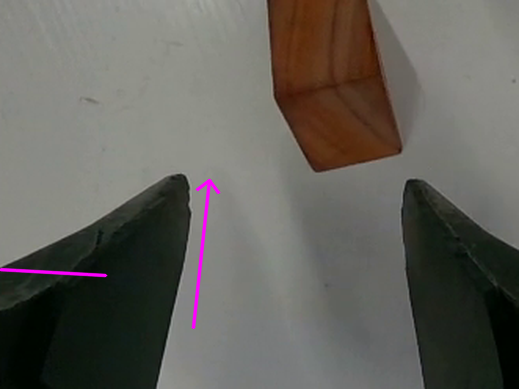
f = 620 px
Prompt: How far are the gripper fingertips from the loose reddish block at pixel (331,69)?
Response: 3.6 cm

